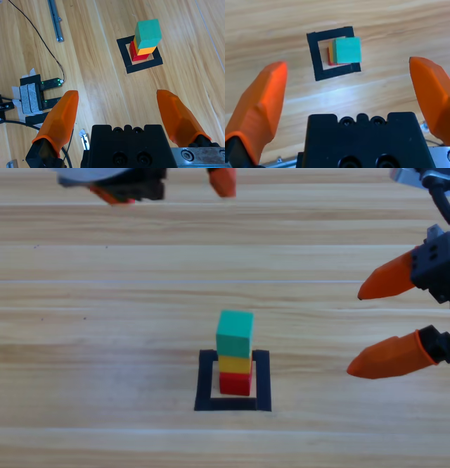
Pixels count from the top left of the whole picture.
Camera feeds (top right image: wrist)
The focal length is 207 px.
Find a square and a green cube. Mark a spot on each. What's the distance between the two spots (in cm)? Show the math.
Square: pixel (313, 55), depth ≈ 43.9 cm
Green cube: pixel (349, 50), depth ≈ 35.7 cm
Offset across the image ≈ 7.1 cm
Depth offset = 43.9 - 35.7 = 8.2 cm
Total distance = √(offset across the image² + depth offset²) = √(7.1² + 8.2²) = 10.8 cm
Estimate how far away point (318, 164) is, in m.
0.062
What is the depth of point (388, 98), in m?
0.458
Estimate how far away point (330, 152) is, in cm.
6.5
